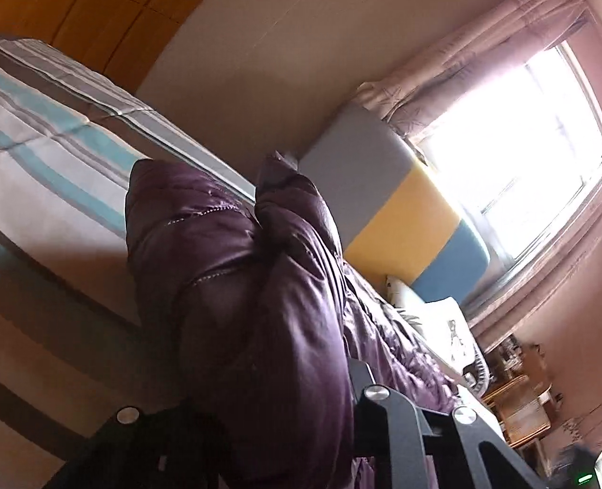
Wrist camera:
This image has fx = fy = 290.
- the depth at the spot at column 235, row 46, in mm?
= 1123
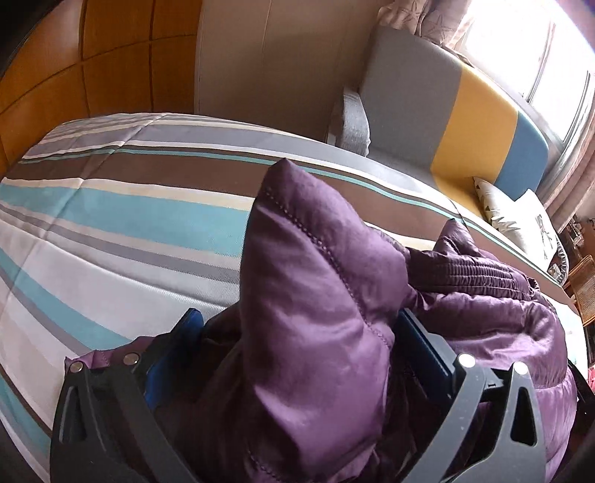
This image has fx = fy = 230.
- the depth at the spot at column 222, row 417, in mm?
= 68
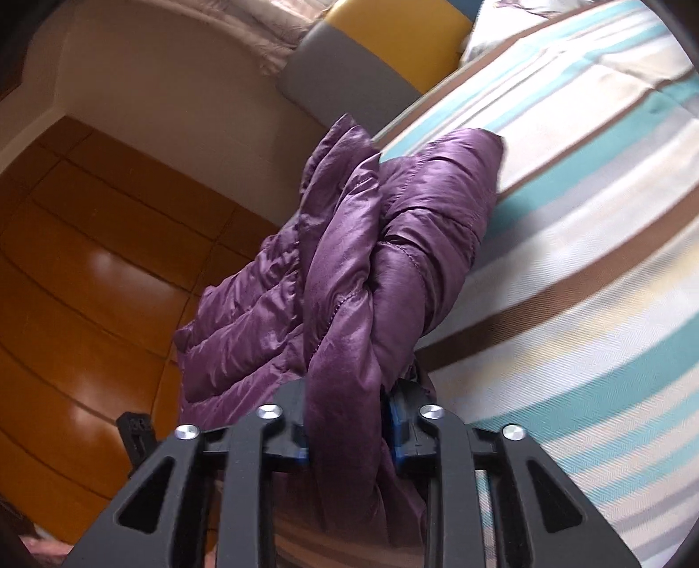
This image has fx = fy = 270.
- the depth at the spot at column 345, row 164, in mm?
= 150
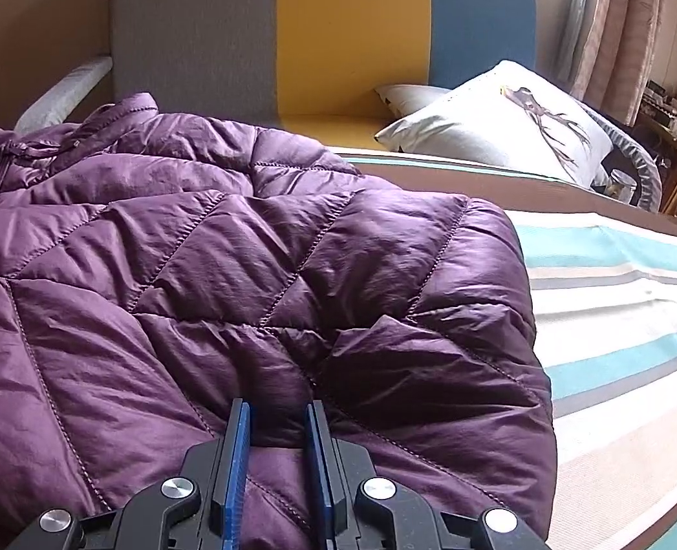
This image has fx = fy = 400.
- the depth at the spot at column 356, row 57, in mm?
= 799
